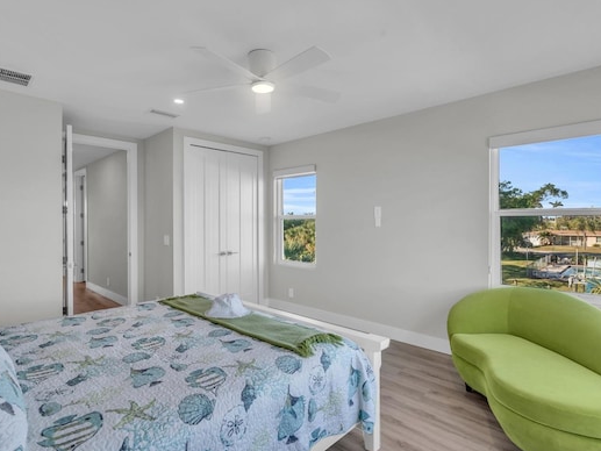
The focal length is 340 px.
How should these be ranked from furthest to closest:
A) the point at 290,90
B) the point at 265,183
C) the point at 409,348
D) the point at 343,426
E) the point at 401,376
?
the point at 265,183 > the point at 409,348 > the point at 401,376 > the point at 290,90 > the point at 343,426

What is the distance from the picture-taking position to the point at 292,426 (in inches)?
59.3

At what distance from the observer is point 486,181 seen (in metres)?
3.10

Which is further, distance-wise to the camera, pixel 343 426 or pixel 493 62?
pixel 493 62

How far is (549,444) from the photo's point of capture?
1698mm

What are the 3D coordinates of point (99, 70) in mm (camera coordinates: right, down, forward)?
(-1530, -1181, 2537)

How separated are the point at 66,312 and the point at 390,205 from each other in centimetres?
363

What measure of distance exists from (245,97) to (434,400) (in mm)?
2977

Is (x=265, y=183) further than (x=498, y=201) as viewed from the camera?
Yes

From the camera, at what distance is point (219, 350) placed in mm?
1775

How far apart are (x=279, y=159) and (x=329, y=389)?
381 centimetres

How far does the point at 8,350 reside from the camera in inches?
68.2

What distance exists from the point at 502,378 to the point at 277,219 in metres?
3.67

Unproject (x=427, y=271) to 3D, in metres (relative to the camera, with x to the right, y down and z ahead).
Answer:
(1.31, 0.47, 3.47)

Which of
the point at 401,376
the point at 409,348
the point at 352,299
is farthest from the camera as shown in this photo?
the point at 352,299

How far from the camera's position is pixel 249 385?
144cm

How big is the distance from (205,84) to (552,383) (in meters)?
3.14

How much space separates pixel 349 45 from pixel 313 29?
0.31 meters

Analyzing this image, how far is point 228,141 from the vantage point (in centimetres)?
467

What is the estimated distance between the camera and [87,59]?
2.37m

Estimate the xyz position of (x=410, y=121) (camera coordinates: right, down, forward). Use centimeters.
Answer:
(118, -111, 358)

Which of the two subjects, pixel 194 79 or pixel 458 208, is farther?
pixel 458 208

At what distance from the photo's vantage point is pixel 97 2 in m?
1.76
